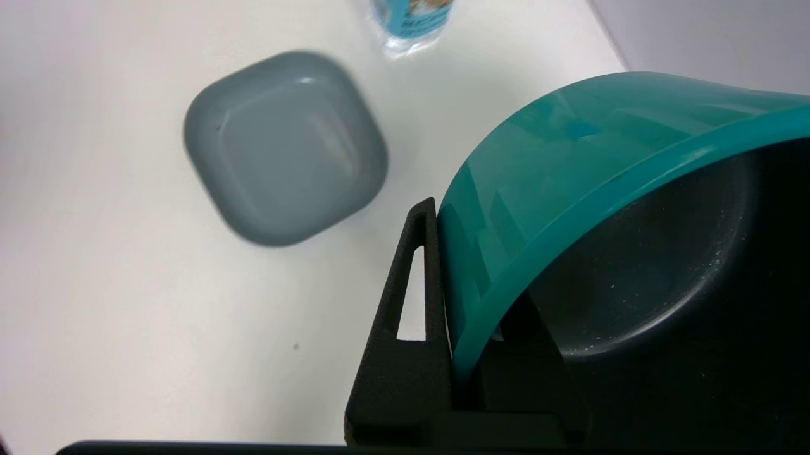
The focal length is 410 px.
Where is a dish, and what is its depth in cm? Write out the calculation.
Location: (285, 148)
Opposite edges: (205, 189), (366, 105)
Span in the image = sqrt((366 - 205)^2 + (189 - 105)^2) = 182 px
Real span ≈ 14.4 cm
Distance = focal length * real span / span in the image = 410 * 14.4 / 182 = 32.4 cm
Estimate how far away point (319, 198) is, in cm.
32.9
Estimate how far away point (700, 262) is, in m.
0.105
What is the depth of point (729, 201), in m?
0.097
